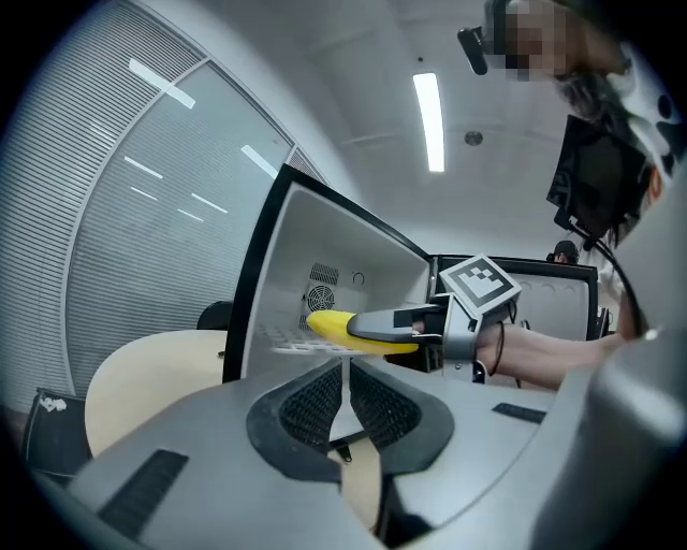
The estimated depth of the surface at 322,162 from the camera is 169.0 centimetres.
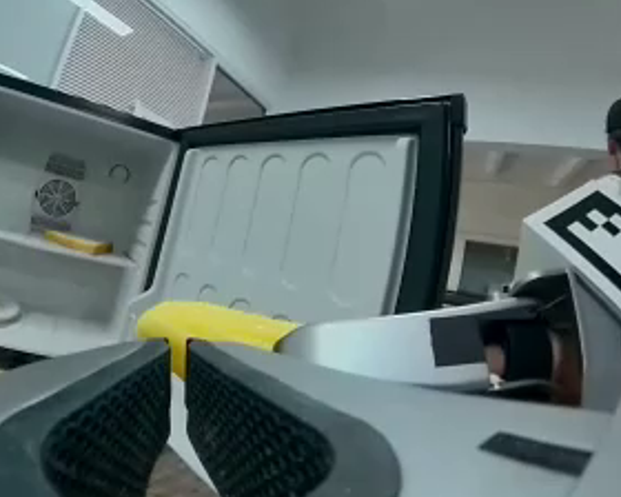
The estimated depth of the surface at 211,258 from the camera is 43.7 centimetres.
